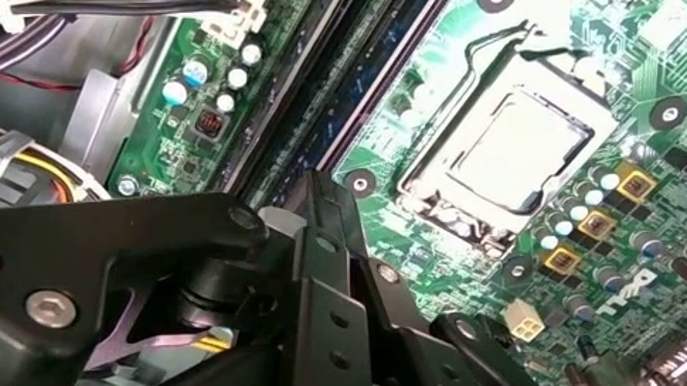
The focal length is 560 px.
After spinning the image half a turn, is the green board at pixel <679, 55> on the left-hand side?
Yes.
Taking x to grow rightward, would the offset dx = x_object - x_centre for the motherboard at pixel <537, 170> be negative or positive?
Positive.
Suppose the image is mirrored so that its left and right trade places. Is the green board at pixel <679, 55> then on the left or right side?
Left.
